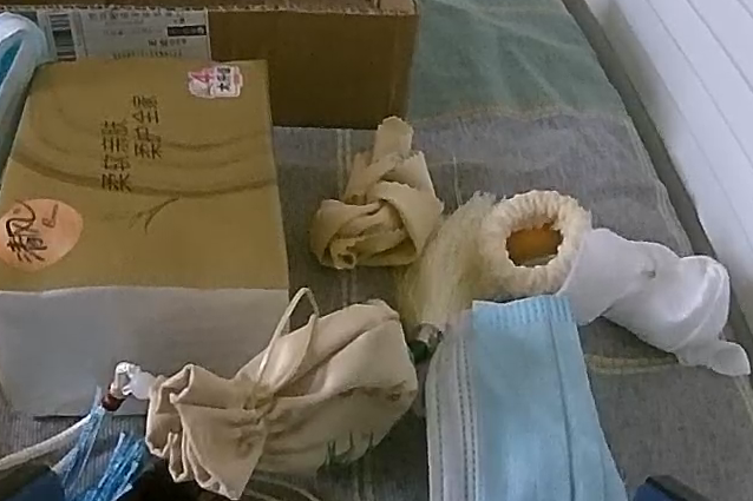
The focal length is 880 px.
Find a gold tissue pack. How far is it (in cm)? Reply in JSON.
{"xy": [135, 208], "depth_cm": 27.0}
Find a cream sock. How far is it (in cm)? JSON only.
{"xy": [536, 237], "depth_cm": 33.6}
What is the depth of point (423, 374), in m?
0.306
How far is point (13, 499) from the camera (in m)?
0.117
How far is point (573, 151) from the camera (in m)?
0.398
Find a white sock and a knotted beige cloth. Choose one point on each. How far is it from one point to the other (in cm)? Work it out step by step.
White sock: at (666, 290), depth ≈ 30.8 cm
Knotted beige cloth: at (377, 208), depth ≈ 32.9 cm
Difference across the image ≈ 11.0 cm
Depth difference = 32.9 − 30.8 = 2.1 cm
Straight-line distance = √(difference across the image² + depth difference²) = √(11.0² + 2.1²) = 11.2 cm
